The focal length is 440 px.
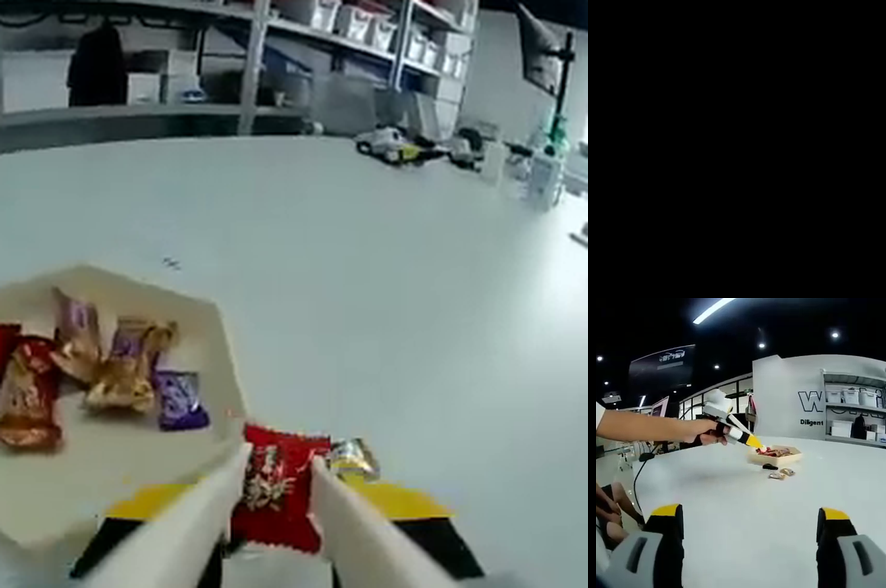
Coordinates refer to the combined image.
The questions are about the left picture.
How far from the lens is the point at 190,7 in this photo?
169.6 cm

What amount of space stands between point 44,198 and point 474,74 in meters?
5.610

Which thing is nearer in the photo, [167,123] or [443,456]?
[443,456]

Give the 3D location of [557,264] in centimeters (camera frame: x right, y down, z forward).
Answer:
(42.3, -4.4, 60.9)

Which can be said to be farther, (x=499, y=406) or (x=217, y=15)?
(x=217, y=15)

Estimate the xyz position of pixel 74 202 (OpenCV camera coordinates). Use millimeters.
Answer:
(-278, -116, 497)

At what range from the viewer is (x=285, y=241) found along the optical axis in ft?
1.589

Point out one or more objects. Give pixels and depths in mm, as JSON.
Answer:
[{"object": "red-wrapped candy", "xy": [274, 483], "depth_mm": 134}, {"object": "gold candy", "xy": [352, 457], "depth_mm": 217}]

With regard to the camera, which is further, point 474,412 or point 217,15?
point 217,15

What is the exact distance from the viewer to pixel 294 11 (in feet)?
7.818

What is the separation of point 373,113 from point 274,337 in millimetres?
2701

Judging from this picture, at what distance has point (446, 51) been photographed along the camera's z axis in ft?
11.360

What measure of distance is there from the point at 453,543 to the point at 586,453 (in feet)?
0.835

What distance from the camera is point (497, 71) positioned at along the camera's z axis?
4498 mm

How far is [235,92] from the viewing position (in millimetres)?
2767

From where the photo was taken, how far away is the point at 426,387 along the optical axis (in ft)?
0.960

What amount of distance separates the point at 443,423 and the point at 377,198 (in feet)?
1.740

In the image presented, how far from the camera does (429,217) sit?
0.683 meters
